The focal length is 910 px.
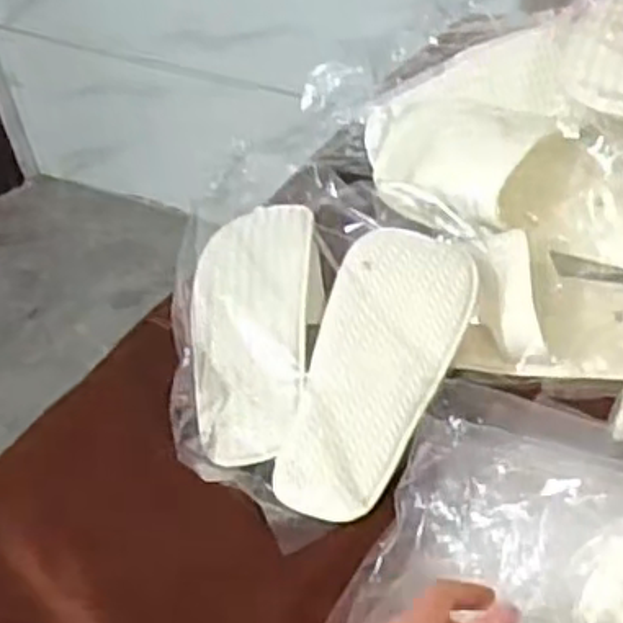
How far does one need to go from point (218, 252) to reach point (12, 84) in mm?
1817

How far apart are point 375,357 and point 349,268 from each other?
7.5 cm

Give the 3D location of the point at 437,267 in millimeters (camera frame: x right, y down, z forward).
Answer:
(92, -31, 663)

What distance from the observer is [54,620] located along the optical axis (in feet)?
1.81

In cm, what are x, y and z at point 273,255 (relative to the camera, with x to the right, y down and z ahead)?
(-2.7, -4.1, 71.1)

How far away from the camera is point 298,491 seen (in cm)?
59.4

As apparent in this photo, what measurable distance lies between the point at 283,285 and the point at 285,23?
1.25 meters

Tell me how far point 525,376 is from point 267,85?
132.4 cm

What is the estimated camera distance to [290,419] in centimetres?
62.2

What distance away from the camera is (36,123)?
241.2cm

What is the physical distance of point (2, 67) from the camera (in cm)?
233.6

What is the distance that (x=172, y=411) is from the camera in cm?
65.5

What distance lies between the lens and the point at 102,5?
1955 millimetres

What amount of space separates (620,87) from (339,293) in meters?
0.25

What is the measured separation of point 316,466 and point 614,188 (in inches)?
13.08

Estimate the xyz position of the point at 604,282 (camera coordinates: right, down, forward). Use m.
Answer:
(0.235, -0.024, 0.719)

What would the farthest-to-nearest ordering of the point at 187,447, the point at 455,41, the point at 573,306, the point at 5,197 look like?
the point at 5,197 → the point at 455,41 → the point at 573,306 → the point at 187,447

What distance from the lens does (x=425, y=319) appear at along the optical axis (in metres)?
0.64

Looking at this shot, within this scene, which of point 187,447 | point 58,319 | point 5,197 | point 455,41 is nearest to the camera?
point 187,447

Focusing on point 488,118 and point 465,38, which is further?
point 465,38

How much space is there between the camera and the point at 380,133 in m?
0.84

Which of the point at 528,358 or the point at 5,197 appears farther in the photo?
the point at 5,197

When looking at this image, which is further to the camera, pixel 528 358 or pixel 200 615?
pixel 528 358
